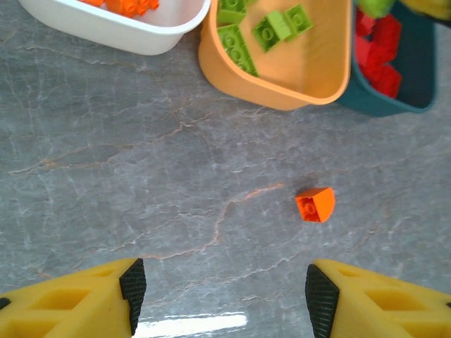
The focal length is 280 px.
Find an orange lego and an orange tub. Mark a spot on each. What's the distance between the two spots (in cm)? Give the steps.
Orange lego: at (315, 202), depth ≈ 30.3 cm
Orange tub: at (304, 72), depth ≈ 34.2 cm
Difference across the image ≈ 15.7 cm
Depth difference = 34.2 - 30.3 = 3.9 cm
Distance = √(difference across the image² + depth difference²) = √(15.7² + 3.9²) = 16.2 cm
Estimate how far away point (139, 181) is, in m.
0.26
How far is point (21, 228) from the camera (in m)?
0.22
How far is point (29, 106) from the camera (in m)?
0.23
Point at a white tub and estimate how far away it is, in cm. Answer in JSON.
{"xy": [151, 34], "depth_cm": 21.7}
